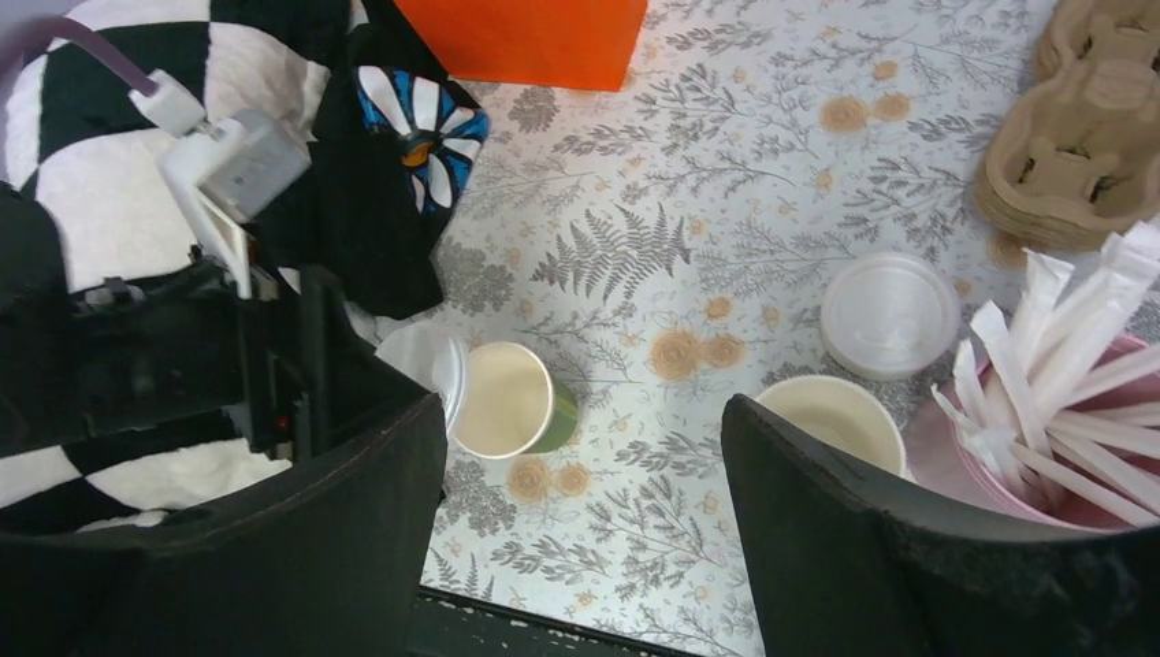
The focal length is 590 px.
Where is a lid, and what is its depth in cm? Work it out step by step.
Location: (892, 314)
Opposite edges: (839, 364), (933, 270)
Size in pixels = √((933 − 839)² + (364 − 270)²) = 133 px
Actual size ≈ 9.5 cm
Distance = focal length × actual size / size in pixels = 590 × 9.5 / 133 = 42.1 cm
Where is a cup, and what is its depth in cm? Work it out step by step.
Location: (517, 418)
Opposite edges: (505, 458), (533, 353)
Size in pixels = √((533 − 505)² + (458 − 353)²) = 109 px
Actual size ≈ 7.9 cm
Distance = focal length × actual size / size in pixels = 590 × 7.9 / 109 = 42.8 cm
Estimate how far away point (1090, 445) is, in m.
0.32
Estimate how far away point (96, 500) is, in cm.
50.2
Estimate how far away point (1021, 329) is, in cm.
28.7
